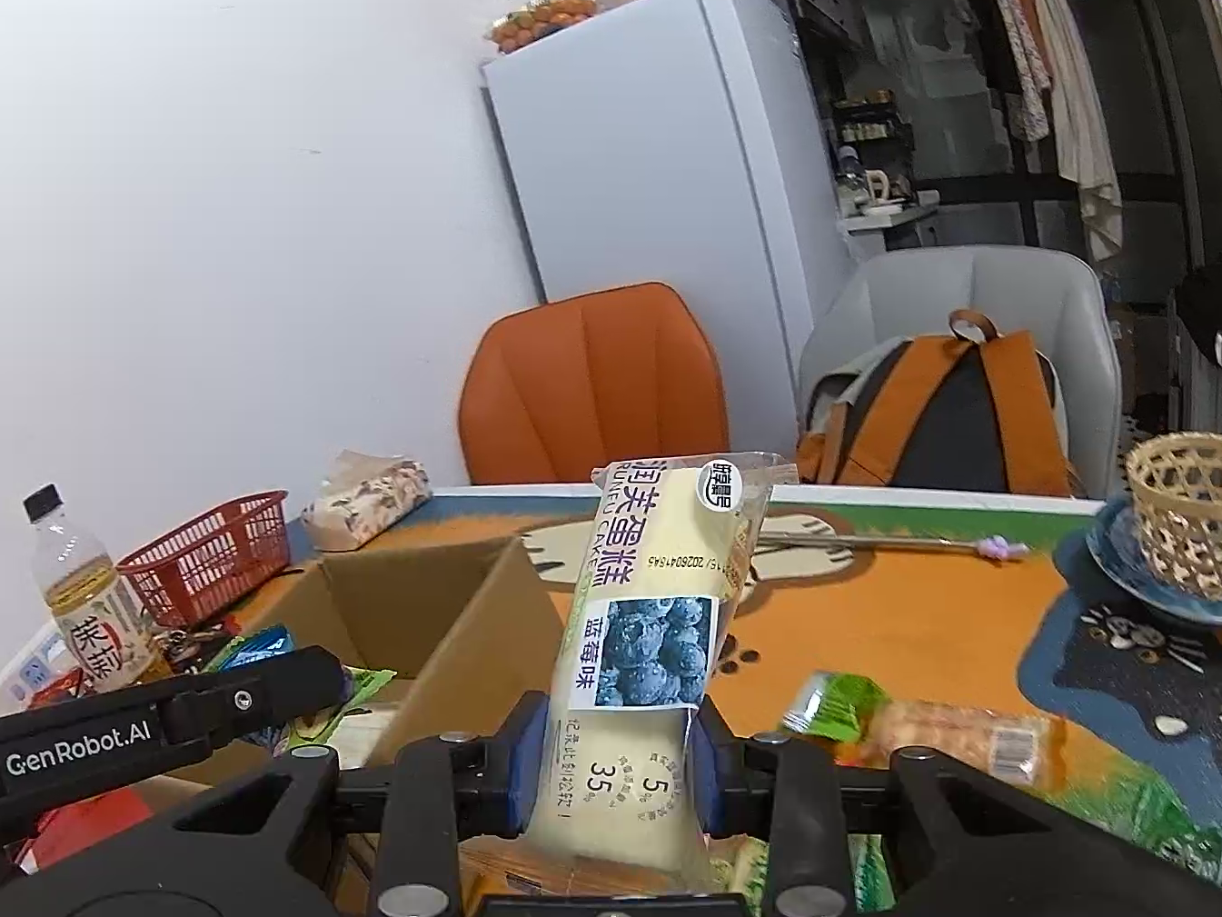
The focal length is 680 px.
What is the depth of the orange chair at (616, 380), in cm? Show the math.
Real size ≈ 46.8 cm
Opposite edges: (457, 415), (717, 359)
Size in the image = √((717 - 457)² + (415 - 359)²) = 266 px
Distance = focal length · real size / size in the image = 680 · 46.8 / 266 = 119.6 cm
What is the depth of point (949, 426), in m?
0.700
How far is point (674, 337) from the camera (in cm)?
110.8
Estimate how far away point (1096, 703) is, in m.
0.273
